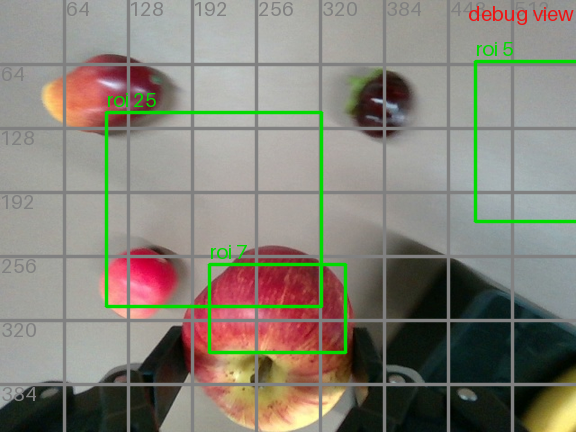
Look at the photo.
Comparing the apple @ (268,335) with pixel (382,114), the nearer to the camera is the apple @ (268,335).
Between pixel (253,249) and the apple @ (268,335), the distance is 0.040 m.
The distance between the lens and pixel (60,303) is 0.461 m.
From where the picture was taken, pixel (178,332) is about 0.147 m away.
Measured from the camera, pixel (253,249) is 0.148 m away.
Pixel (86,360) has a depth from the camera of 0.481 m.
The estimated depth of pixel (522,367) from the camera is 0.429 m.
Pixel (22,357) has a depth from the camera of 0.488 m.
